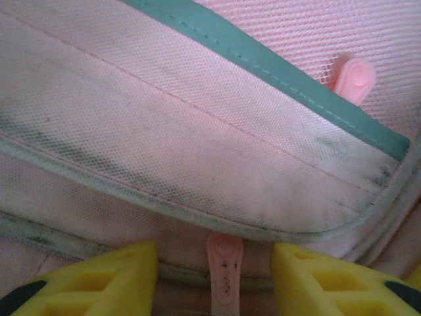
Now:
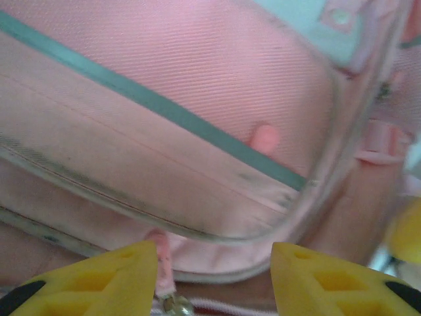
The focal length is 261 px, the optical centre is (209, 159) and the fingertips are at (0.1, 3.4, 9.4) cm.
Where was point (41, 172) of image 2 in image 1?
[3, 144]
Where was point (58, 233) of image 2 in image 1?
[47, 231]
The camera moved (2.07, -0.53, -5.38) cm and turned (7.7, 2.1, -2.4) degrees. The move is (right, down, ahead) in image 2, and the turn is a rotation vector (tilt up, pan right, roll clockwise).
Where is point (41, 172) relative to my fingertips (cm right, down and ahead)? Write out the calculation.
Same point in image 1: (3, 144)
Lens distortion: small
Without the rotation = (3, 144) rotated by (-7.7, -2.1, 2.4) degrees = (-13, 170)
Parallax in x = -13 - 41 = -54 px
Pixels from centre = -13 - 209 = -222 px
Depth = (focal length · move right - pixels from centre · move ahead) / parallax = (261 · 2.07 - (-222) · (-5.38)) / (-54) = (540.27 - 1194.36) / (-54) = -654.09 / (-54) = 12.1 cm
Right of the camera = (x - centre x) · depth / focal length = (41 - 209) · 12.1 / 261 = -7.8 cm
Down from the camera = (y - centre y) · depth / focal length = (172 - 159) · 12.1 / 261 = 0.6 cm
Offset = (right, down, depth) - fingertips = (-7.8, 0.6, 12.1) - (0.1, 3.4, 9.4) = (-7.9, -2.8, 2.7) cm
Is that point where the fingertips would close? no
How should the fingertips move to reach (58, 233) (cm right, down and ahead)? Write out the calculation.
Same point in image 1: (47, 231)
Lens distortion: small
Without the rotation = (47, 231) rotated by (-7.7, -2.1, 2.4) degrees = (21, 265)
Parallax in x = 21 - 58 = -37 px
Pixels from centre = 21 - 209 = -188 px
Depth = (focal length · move right - pixels from centre · move ahead) / parallax = (261 · 2.07 - (-188) · (-5.38)) / (-37) = (540.27 - 1011.44) / (-37) = -471.17 / (-37) = 12.7 cm
Right of the camera = (x - centre x) · depth / focal length = (58 - 209) · 12.7 / 261 = -7.3 cm
Down from the camera = (y - centre y) · depth / focal length = (233 - 159) · 12.7 / 261 = 3.6 cm
Offset = (right, down, depth) - fingertips = (-7.3, 3.6, 12.7) - (0.1, 3.4, 9.4) = (-7.4, 0.2, 3.3) cm
Is that point where the fingertips would close? no
